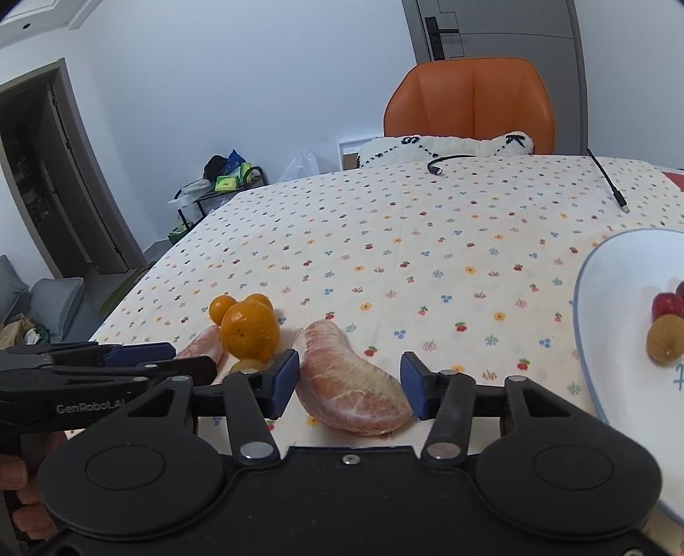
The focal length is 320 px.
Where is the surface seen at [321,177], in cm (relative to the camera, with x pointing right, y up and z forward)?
(-4.8, 16.7, 49.0)

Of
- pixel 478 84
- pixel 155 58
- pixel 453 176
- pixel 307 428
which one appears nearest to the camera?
pixel 307 428

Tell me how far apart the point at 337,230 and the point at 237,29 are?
1779 millimetres

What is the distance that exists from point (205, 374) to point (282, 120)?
5.819ft

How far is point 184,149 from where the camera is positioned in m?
1.84

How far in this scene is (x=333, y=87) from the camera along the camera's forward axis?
1454mm

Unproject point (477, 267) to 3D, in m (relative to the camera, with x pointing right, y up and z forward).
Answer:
(0.094, 0.011, 0.227)

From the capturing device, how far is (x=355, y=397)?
121mm

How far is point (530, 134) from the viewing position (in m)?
0.61

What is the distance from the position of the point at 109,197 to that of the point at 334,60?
210.3cm

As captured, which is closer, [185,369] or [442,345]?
[185,369]

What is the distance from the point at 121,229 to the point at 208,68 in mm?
1569

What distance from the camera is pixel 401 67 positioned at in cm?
132.0

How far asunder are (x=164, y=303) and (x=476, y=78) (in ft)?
2.89

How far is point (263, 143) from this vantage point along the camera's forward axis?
1.73 metres

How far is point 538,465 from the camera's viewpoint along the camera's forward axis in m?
0.05

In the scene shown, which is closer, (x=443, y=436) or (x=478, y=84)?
(x=443, y=436)

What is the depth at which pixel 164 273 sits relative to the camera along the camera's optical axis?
35.6cm

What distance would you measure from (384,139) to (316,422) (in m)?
0.81

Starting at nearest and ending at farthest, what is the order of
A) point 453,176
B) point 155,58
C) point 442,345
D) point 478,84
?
1. point 442,345
2. point 453,176
3. point 478,84
4. point 155,58

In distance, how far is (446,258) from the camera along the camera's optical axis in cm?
24.4

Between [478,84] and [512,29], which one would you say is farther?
[512,29]

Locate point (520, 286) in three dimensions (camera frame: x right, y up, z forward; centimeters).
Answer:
(11.7, -0.3, 20.0)
